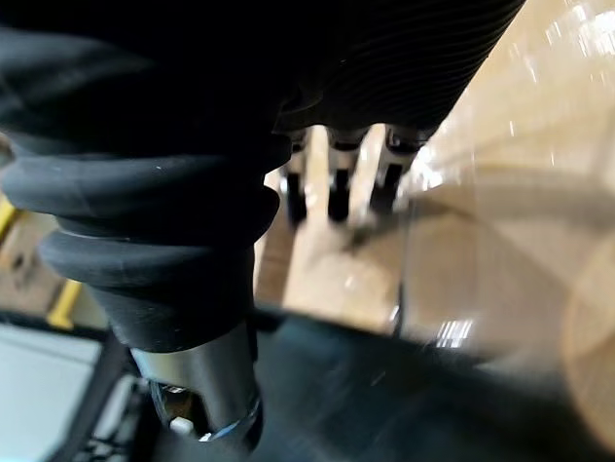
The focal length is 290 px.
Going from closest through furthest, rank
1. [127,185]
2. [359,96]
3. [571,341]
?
1. [127,185]
2. [359,96]
3. [571,341]

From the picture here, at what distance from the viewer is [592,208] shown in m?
0.151

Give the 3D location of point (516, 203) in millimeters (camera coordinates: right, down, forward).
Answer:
(119, -16, 170)

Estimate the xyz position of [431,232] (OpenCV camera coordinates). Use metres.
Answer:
(0.074, 0.001, 0.177)

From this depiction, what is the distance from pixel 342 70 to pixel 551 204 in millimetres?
152

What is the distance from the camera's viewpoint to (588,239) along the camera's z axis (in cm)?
14.6

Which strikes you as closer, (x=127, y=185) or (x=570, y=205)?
(x=127, y=185)

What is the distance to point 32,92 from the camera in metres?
0.040

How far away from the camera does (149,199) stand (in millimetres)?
50

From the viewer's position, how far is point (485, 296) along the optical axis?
158 mm

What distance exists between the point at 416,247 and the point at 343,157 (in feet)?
0.235

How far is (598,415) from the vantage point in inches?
4.80

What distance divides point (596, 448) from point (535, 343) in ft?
0.153

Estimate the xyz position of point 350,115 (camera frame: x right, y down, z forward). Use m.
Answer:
(0.015, -0.039, 0.102)

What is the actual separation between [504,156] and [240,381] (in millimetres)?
201

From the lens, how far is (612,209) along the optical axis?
144 mm

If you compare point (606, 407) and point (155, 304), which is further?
point (606, 407)

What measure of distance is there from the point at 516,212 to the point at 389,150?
88mm

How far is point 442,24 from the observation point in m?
0.069

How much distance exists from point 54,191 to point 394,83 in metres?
0.085

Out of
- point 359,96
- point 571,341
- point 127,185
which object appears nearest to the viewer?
point 127,185

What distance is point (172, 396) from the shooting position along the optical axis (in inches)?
2.94

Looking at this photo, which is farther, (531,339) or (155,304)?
(531,339)
